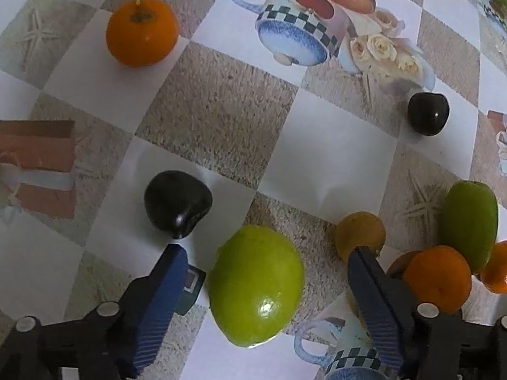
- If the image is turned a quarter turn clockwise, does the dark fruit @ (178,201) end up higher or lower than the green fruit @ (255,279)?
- higher
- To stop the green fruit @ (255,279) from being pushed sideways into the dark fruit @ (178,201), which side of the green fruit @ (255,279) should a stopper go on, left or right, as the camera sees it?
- left
